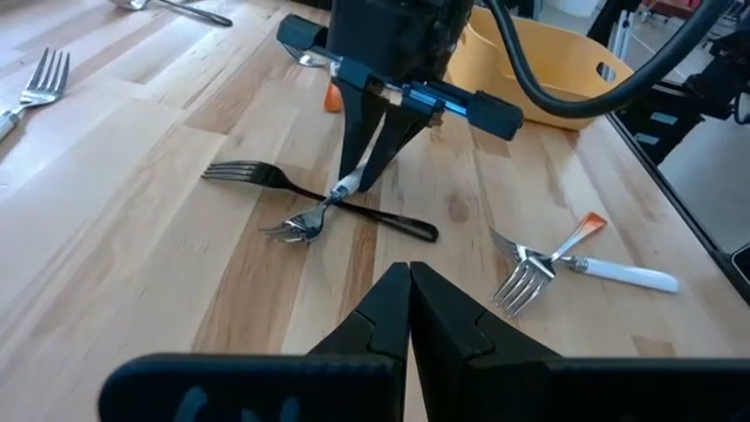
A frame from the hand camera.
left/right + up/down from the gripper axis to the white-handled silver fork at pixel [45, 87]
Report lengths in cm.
Shift 27 cm left and 5 cm up.

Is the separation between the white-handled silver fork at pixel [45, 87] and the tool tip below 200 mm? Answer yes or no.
no

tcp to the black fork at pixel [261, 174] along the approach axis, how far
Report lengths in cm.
Around 17 cm to go.

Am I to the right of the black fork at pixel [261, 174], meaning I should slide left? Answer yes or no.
yes

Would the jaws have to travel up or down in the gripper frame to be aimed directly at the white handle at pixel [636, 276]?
It's down.

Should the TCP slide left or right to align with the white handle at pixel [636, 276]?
For the white handle at pixel [636, 276], it's right.

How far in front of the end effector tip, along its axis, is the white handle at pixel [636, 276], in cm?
Close to 17 cm.

